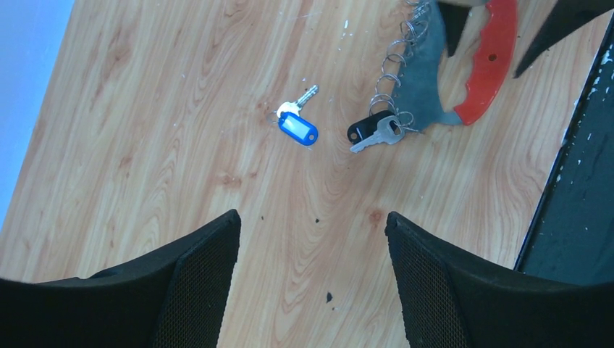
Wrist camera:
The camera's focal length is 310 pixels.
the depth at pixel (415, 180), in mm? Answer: about 279 mm
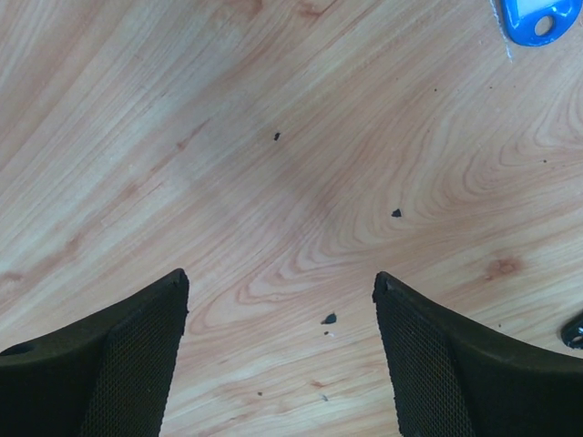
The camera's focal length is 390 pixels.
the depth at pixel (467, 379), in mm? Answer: about 72 mm
